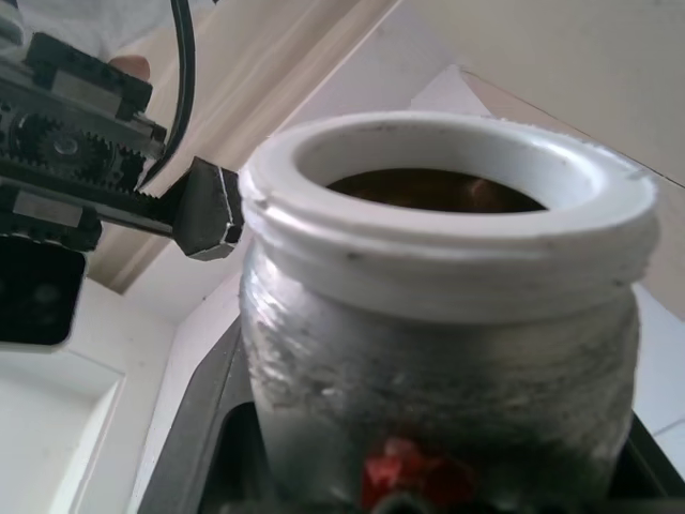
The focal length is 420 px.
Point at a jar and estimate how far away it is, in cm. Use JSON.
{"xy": [469, 336], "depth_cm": 5.0}
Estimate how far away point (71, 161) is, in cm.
14.0
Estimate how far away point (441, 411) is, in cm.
5.2
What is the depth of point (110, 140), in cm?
14.6
